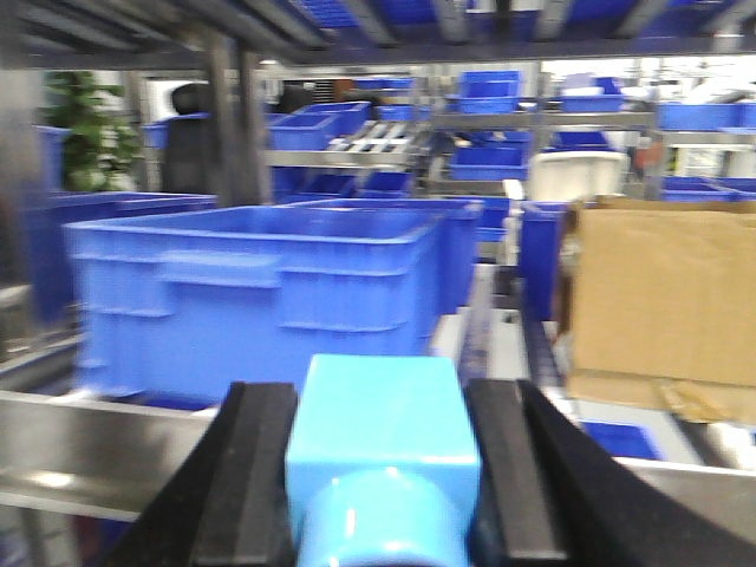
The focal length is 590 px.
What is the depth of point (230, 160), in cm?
95.1
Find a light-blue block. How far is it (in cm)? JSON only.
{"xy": [384, 460], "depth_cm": 9.2}
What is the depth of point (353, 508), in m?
0.085
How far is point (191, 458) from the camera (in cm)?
9.0
